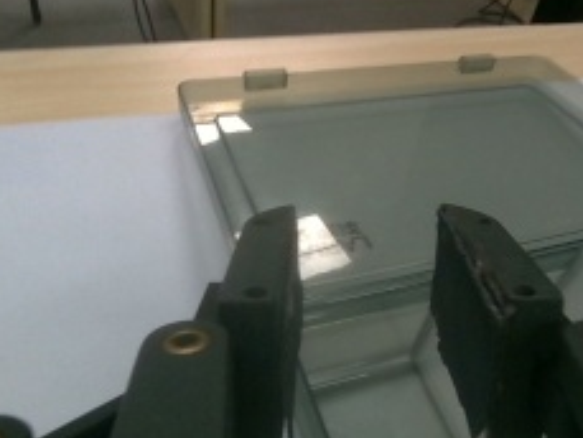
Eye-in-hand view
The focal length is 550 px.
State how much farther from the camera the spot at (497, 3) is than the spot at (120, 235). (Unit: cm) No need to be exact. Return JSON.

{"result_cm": 172}

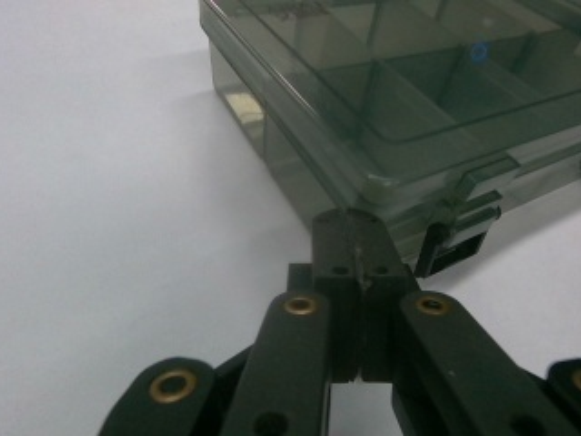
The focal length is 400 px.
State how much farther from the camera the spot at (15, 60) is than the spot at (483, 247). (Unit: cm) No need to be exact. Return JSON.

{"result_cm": 5}

